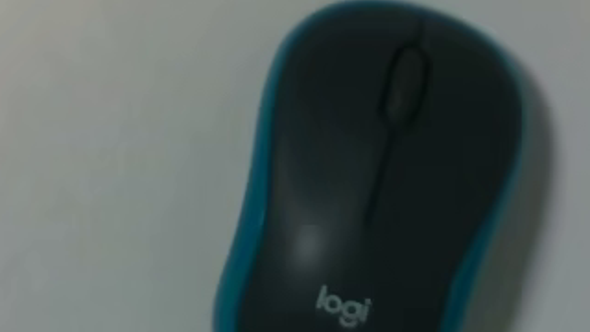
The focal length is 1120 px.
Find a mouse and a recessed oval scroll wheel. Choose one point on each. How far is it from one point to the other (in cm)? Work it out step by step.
Mouse: pixel (389, 146), depth ≈ 23.1 cm
Recessed oval scroll wheel: pixel (410, 65), depth ≈ 23.7 cm
Difference across the image ≈ 1.9 cm
Depth difference = 23.7 − 23.1 = 0.6 cm
Straight-line distance = √(difference across the image² + depth difference²) = √(1.9² + 0.6²) = 2.0 cm
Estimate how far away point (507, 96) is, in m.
0.24
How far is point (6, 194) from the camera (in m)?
0.27
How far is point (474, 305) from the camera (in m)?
0.27
